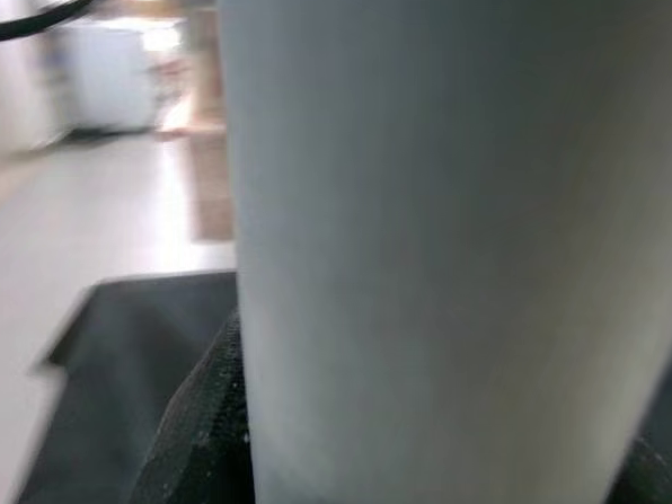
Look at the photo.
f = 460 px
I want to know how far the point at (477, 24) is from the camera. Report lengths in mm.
40 millimeters.
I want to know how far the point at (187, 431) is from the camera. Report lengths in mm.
62 millimeters.
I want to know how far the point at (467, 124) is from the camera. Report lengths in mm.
43 millimeters.
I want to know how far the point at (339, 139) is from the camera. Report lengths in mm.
47 millimeters.
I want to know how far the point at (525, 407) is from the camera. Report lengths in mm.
58 millimeters.
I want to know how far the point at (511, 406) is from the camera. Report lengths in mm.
57 millimeters.
